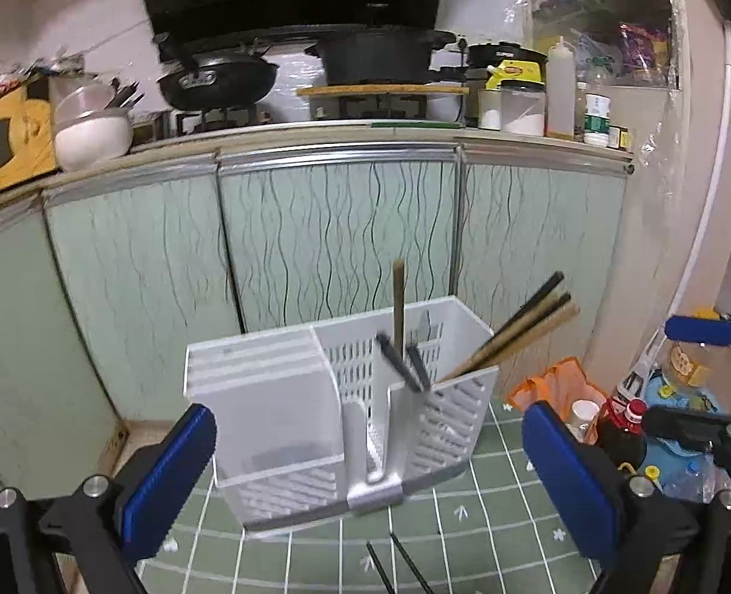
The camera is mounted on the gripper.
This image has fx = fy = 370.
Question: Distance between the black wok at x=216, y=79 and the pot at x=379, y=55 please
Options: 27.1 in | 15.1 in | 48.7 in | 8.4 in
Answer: 15.1 in

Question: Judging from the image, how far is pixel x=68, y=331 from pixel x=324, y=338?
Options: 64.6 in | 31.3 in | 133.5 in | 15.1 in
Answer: 31.3 in

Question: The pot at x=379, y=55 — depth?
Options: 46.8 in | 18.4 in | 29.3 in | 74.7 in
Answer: 29.3 in

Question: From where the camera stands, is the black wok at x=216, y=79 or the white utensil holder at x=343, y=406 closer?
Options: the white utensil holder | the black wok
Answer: the white utensil holder

